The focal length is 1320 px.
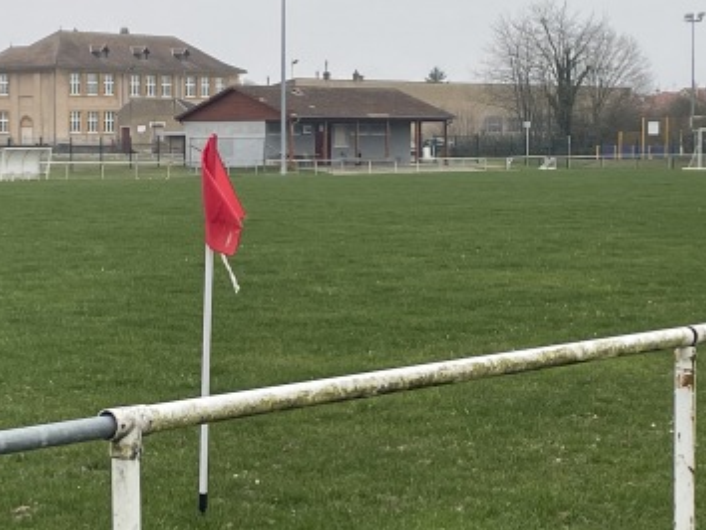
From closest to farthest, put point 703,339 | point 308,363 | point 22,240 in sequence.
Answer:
point 703,339, point 308,363, point 22,240

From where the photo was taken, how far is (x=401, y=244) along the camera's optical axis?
18934 millimetres

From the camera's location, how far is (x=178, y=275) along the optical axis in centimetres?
1506

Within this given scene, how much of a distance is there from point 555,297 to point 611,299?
55 cm

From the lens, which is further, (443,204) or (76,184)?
(76,184)

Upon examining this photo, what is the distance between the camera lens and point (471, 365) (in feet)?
13.3

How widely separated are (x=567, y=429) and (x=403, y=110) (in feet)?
205

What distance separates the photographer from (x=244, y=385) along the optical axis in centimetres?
885

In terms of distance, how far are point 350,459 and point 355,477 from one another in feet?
1.22

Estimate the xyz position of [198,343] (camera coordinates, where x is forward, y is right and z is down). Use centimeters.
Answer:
(1055, -124, 63)

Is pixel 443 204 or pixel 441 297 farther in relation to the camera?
pixel 443 204

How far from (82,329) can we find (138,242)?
8.32m

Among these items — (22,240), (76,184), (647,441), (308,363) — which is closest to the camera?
(647,441)

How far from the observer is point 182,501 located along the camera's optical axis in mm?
6146

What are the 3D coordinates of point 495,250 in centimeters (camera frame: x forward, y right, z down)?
(1790, 191, -20)

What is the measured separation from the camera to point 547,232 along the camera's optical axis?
21.1m

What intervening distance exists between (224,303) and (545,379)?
179 inches

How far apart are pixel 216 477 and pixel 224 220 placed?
1528mm

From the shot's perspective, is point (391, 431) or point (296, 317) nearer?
point (391, 431)

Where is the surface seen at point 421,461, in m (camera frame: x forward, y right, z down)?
(6.94, 0.36, 1.02)

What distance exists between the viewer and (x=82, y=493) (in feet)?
20.5

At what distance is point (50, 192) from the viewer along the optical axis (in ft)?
114

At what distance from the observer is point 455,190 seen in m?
36.8
